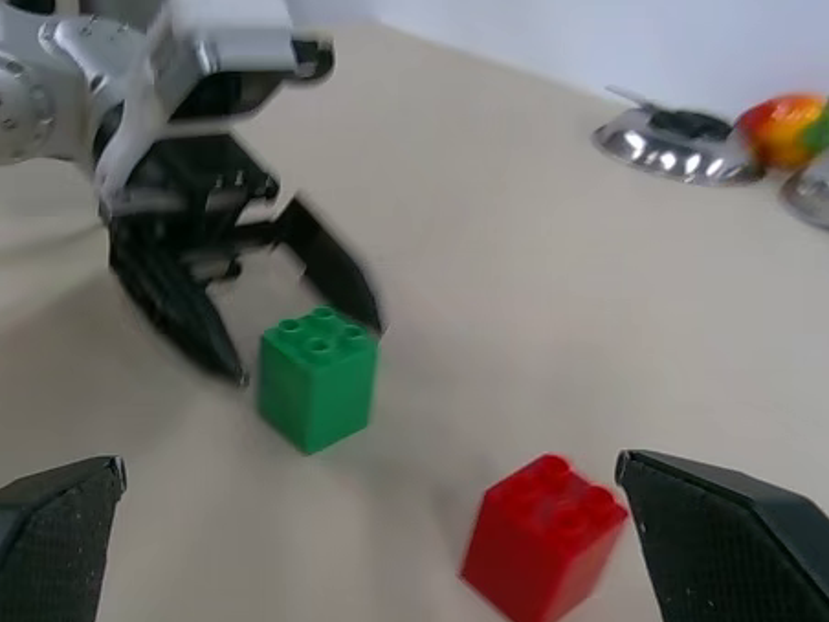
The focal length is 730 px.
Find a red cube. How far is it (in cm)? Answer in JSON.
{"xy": [545, 531], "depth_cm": 19.3}
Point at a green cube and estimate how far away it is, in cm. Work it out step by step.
Position in the image: (318, 366)
Edge pixels: (313, 452), (321, 307)
Size in pixels = sqrt((321 - 313)**2 + (452 - 307)**2) = 145 px
Physical size ~ 5.3 cm
Depth = focal length * physical size / size in pixels = 730 * 5.3 / 145 = 26.7 cm
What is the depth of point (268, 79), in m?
0.240
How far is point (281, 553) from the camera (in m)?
0.233
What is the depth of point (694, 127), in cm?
57.0
